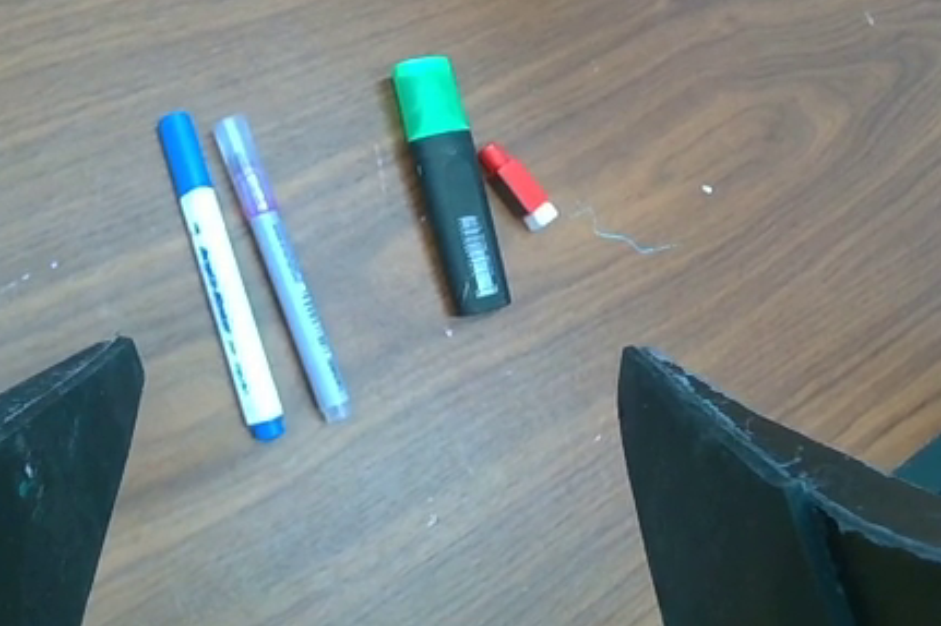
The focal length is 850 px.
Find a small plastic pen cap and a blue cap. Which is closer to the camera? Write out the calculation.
Small plastic pen cap: pixel (424, 83), depth ~ 34.2 cm
Blue cap: pixel (177, 129), depth ~ 31.1 cm
Comparison: 31.1 < 34.2
Answer: blue cap
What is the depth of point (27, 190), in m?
0.296
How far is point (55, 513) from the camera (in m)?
0.112
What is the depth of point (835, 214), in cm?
43.0
